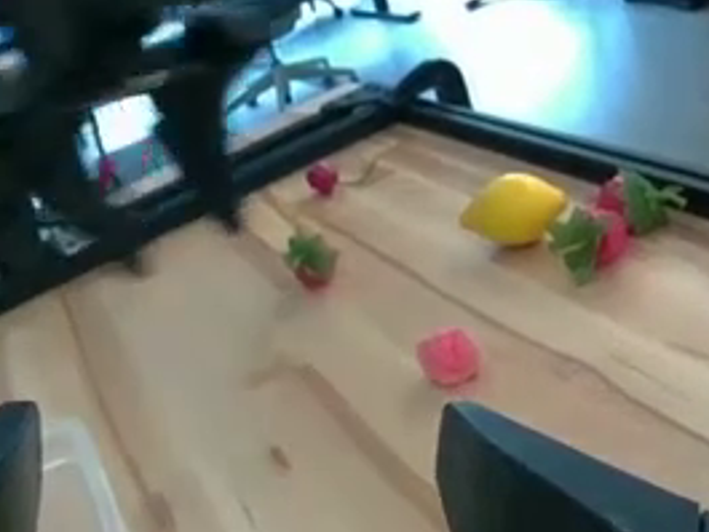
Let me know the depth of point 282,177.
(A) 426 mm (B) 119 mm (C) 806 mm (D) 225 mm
(C)
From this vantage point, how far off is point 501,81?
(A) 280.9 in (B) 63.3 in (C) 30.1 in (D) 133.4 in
(D)
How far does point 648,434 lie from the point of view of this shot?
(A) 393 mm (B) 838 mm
(A)
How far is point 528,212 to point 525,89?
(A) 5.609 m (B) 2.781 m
(B)
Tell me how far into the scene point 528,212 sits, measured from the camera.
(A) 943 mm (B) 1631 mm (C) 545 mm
(C)
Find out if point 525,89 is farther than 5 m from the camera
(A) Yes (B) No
(B)
